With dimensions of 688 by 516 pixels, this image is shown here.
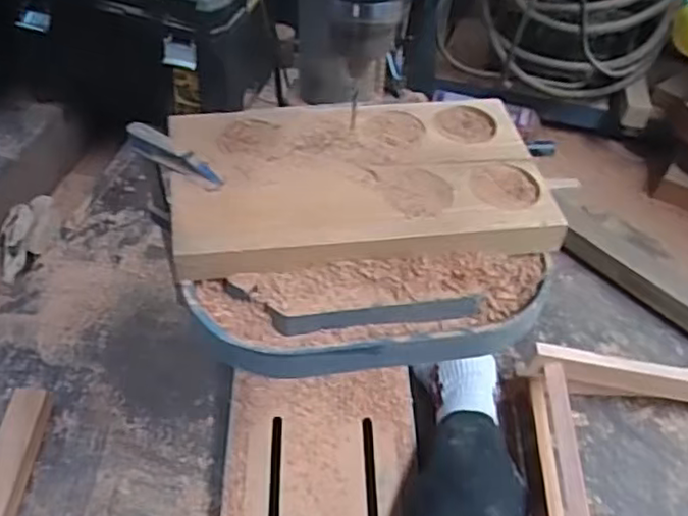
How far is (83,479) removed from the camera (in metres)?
0.832

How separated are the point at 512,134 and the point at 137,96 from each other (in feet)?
3.250

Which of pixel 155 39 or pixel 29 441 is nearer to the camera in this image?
pixel 29 441

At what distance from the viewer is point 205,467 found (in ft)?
2.789

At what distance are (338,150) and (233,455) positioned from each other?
46.9 cm

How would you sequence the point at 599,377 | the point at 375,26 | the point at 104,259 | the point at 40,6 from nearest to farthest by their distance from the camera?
the point at 375,26, the point at 599,377, the point at 104,259, the point at 40,6

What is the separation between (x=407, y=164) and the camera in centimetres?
49.1

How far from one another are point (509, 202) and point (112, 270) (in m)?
0.788

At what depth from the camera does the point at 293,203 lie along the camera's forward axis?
0.453m

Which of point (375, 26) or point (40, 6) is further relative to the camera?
point (40, 6)

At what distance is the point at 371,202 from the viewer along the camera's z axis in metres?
0.457

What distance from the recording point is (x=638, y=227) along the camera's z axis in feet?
4.193

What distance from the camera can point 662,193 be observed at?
1318 mm

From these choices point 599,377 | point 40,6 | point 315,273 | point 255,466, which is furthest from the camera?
point 40,6

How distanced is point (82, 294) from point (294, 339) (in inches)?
28.74

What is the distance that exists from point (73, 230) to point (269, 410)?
1.750ft

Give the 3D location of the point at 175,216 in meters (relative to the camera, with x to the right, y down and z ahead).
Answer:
(-0.110, -0.027, 0.435)

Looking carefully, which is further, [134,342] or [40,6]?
[40,6]

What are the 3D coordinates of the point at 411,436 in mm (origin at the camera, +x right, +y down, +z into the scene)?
(84, 224, 848)

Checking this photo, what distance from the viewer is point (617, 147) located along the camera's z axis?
1447mm

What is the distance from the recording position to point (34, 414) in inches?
33.59

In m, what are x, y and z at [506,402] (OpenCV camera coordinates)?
(0.228, 0.203, 0.960)

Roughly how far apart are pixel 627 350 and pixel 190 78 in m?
0.895
